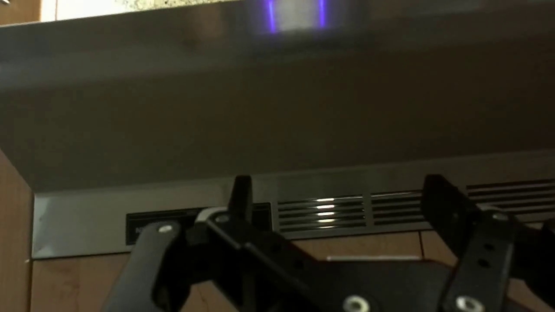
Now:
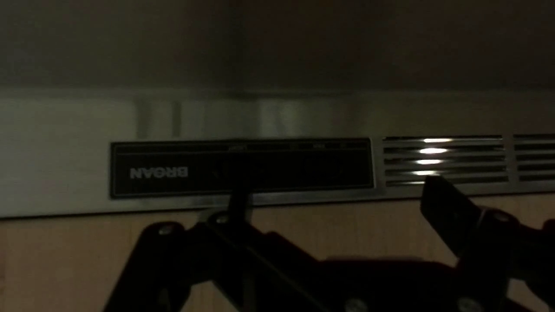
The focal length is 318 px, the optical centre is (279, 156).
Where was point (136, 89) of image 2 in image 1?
[138, 185]
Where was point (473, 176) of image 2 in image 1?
[340, 223]
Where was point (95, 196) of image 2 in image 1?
[117, 243]
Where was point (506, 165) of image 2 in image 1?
[364, 214]
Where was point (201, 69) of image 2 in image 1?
[166, 173]
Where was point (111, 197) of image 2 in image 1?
[126, 244]
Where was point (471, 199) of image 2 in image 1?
[340, 238]
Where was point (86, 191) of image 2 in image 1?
[114, 241]
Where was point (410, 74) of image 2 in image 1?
[288, 163]
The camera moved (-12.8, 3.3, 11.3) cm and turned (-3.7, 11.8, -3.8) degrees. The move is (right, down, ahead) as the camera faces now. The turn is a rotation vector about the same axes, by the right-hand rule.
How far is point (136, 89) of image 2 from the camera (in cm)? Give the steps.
In image 1: (138, 185)
Lens distortion: small
Without the rotation = (138, 185) rotated by (3.7, -11.8, 3.8) degrees = (50, 154)
Disparity in x = 50 - 136 = -86 px
Pixels from centre = 50 - 279 = -229 px
Depth = (focal length · move right - pixels from centre · move ahead) / disparity = (318 · (-12.8) - (-229) · 11.3) / (-86) = (-4070.4 - (-2587.7)) / (-86) = -1482.7 / (-86) = 17.2 cm
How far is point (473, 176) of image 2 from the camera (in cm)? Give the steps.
In image 1: (340, 223)
Lens distortion: small
Without the rotation = (340, 223) rotated by (3.7, -11.8, 3.8) degrees = (270, 202)
Disparity in x = 270 - 473 = -203 px
Pixels from centre = 270 - 279 = -9 px
Depth = (focal length · move right - pixels from centre · move ahead) / disparity = (318 · (-12.8) - (-9) · 11.3) / (-203) = (-4070.4 - (-101.7)) / (-203) = -3968.7 / (-203) = 19.6 cm
